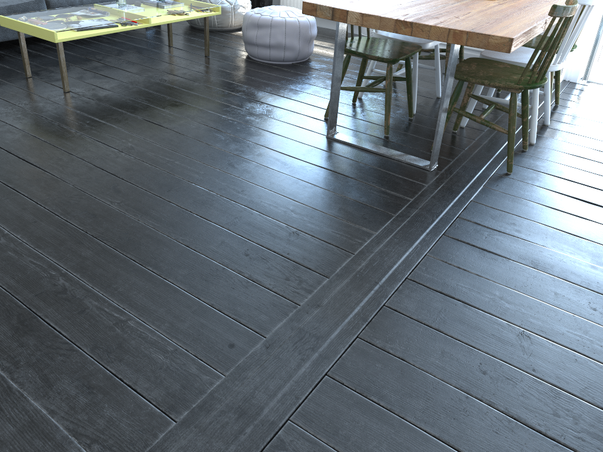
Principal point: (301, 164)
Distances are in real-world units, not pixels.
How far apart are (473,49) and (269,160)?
2733 millimetres

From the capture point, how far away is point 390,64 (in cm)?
282

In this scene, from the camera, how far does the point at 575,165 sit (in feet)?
8.94

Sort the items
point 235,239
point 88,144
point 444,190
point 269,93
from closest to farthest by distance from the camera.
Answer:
point 235,239 < point 444,190 < point 88,144 < point 269,93

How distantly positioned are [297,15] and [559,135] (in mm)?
2116

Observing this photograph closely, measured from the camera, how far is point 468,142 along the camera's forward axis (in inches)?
115

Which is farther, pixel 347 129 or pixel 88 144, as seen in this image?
pixel 347 129

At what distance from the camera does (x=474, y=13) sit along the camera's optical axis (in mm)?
2541

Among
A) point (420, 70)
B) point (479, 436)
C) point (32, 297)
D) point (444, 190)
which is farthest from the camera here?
point (420, 70)

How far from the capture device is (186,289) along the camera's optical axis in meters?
1.68

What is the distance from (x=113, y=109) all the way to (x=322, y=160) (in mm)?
1323

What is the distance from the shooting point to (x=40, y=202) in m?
2.10

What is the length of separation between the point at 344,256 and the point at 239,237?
1.31 ft

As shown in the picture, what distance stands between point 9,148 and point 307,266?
1646 millimetres

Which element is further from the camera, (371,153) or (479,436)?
(371,153)

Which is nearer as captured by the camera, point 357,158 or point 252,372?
point 252,372

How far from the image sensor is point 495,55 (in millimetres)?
2945

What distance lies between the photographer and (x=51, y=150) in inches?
98.8

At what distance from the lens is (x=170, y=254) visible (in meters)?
1.84

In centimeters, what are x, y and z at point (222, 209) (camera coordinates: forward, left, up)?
(213, 33, -19)

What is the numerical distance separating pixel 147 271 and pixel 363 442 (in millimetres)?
894

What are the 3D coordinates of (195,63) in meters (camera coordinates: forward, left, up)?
(3.98, 0.82, 0.77)

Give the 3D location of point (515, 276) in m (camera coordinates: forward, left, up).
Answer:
(1.84, -0.76, -0.40)
